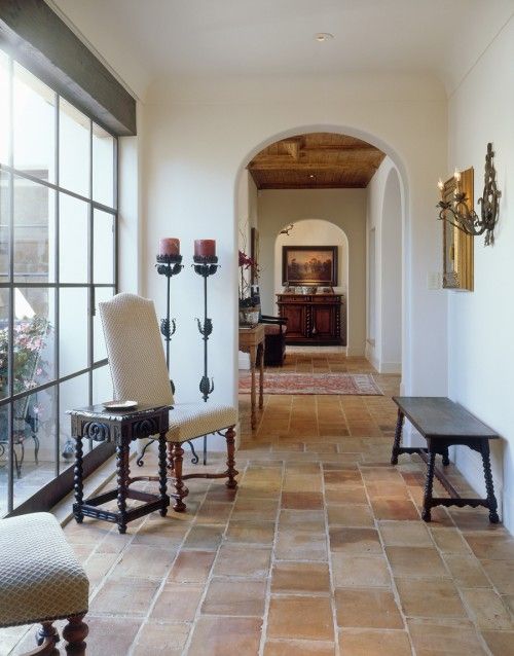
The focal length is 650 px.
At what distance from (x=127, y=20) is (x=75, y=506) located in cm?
272

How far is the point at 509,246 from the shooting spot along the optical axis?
129 inches

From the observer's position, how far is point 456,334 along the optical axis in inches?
176

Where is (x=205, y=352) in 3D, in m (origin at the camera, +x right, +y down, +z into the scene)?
(-0.38, 0.17, 4.72)

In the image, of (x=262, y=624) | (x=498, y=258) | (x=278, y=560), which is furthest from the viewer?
(x=498, y=258)

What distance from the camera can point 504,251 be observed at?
11.0ft

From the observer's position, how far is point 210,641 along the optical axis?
7.27ft

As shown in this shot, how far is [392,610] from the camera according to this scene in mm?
2443

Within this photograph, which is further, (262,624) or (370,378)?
(370,378)

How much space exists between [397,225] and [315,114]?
15.3 feet

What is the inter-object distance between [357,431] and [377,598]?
3041 mm

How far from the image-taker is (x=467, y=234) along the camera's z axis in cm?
397

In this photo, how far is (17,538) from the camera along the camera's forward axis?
6.12 feet

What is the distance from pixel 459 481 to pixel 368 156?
5439 mm

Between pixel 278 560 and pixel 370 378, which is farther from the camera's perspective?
pixel 370 378

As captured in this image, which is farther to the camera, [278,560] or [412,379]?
[412,379]

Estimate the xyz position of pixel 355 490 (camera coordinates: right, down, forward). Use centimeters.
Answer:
(59, 98, 394)

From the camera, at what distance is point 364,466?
449 centimetres

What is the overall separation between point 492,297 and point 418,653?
6.69ft

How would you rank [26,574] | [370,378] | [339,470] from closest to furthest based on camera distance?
[26,574]
[339,470]
[370,378]

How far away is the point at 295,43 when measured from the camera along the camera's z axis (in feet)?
13.5

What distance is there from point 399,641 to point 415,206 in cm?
321

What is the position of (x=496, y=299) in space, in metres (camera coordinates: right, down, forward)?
(1.29, -0.15, 3.52)
